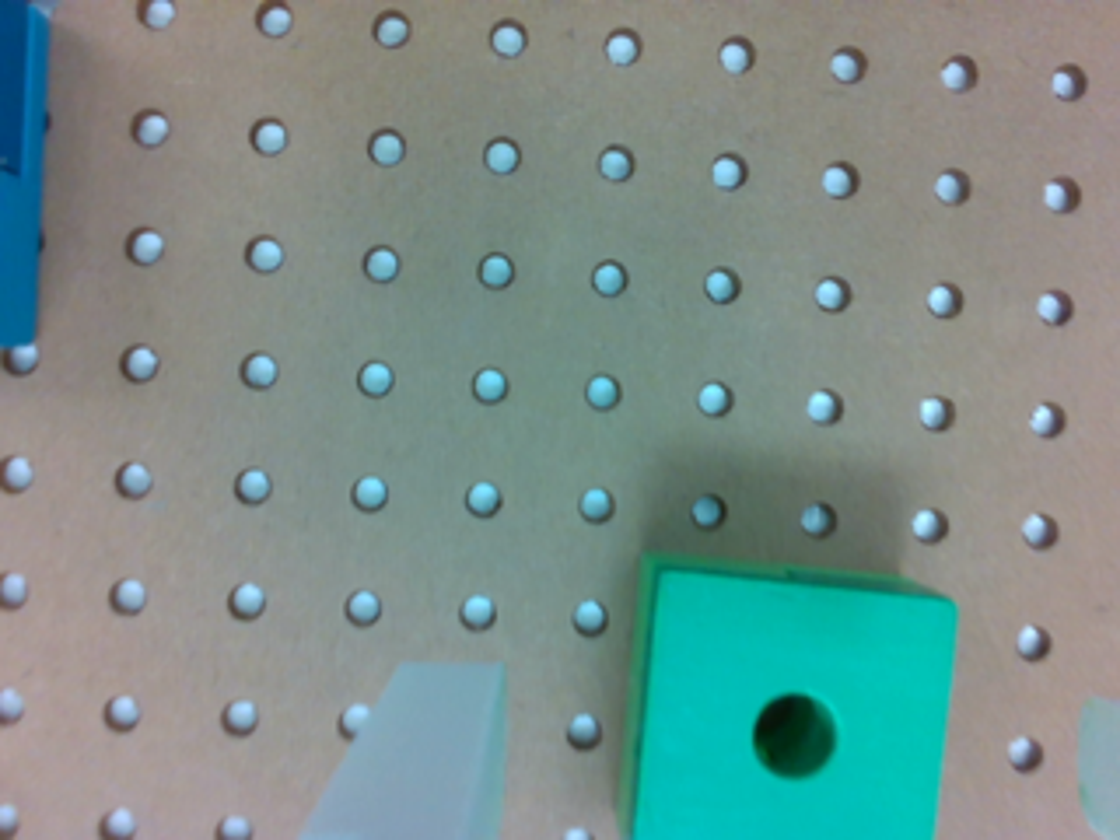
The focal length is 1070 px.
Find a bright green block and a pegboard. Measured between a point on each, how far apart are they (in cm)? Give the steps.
Bright green block: pixel (733, 638), depth ~ 21.1 cm
Pegboard: pixel (208, 71), depth ~ 23.4 cm
Difference in the image plane ~ 16.1 cm
Depth difference = 23.4 - 21.1 = 2.3 cm
Straight-line distance = sqrt(difference in the image plane**2 + depth difference**2) = sqrt(16.1**2 + 2.3**2) = 16.3 cm
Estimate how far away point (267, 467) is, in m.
0.236
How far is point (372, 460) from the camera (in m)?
0.237
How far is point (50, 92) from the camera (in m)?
0.233
